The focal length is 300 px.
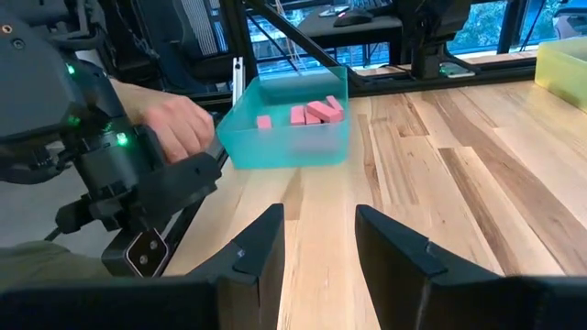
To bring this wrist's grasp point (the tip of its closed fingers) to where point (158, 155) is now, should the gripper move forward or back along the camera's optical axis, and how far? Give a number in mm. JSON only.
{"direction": "forward", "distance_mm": 122}

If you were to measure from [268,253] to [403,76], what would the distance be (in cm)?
63.3

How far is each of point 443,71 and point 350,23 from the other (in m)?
0.458

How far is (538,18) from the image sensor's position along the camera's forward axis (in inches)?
111.33

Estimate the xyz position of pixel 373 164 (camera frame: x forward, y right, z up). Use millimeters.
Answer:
(405, 101, 1)

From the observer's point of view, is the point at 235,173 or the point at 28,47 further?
the point at 235,173

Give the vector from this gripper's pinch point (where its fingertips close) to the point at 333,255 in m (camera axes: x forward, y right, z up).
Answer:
(0.178, 0.022, -0.069)

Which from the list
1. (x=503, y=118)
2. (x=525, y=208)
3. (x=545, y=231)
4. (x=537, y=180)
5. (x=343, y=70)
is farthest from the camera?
(x=343, y=70)

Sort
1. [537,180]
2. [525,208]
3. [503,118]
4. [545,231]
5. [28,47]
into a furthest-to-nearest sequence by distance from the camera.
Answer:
[503,118], [537,180], [525,208], [545,231], [28,47]

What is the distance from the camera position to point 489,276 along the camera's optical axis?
0.060 meters

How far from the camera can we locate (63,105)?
17.5 centimetres

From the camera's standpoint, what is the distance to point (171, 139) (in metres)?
0.255

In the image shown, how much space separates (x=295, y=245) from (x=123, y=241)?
0.160 m

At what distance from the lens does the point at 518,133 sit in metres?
0.418

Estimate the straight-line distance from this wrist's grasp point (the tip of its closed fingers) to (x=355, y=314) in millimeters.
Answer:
164

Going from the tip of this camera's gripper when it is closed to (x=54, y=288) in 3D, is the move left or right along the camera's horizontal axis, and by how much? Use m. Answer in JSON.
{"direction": "left", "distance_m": 0.040}

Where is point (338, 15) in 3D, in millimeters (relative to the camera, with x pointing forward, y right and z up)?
(1091, 145, 552)

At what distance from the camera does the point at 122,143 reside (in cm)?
21.2

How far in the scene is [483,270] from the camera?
2.49 inches

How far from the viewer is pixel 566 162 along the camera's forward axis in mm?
351

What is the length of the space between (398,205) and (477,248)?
87 millimetres

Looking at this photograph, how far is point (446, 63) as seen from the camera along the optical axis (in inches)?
24.51

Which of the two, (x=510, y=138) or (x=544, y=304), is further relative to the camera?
(x=510, y=138)

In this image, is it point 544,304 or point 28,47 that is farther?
point 28,47

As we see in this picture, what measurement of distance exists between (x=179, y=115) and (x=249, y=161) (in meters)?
0.173

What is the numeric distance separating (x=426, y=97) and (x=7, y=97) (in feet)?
1.885

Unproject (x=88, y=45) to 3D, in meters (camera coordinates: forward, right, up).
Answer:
(0.201, -0.144, 0.082)
